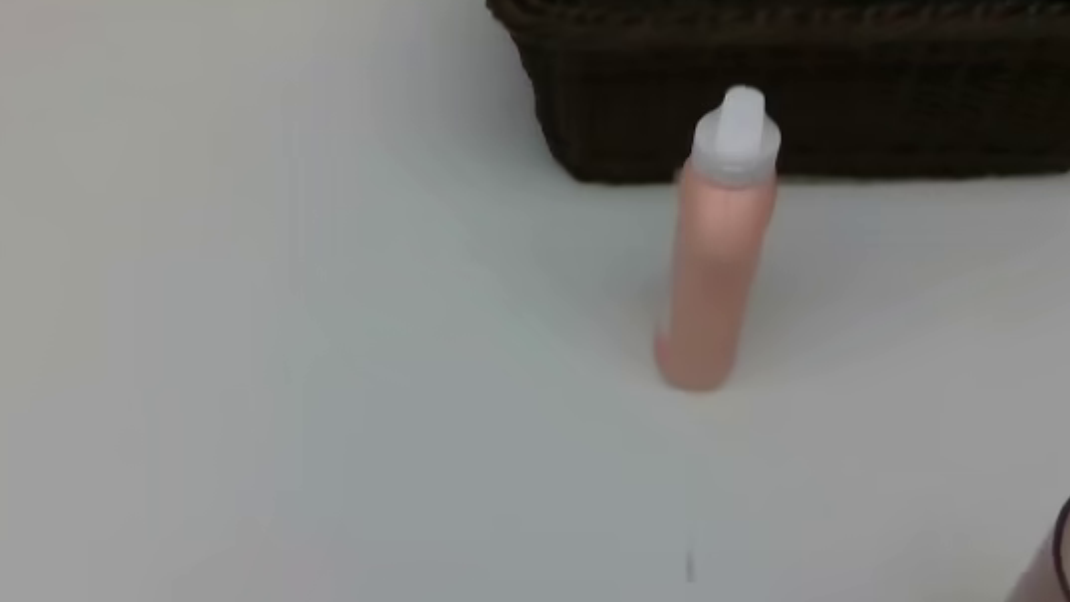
The estimated width of the pink bottle at column 726, row 176 is 29 millimeters.
The pink bottle at column 726, row 176 sits 385 millimeters from the camera.
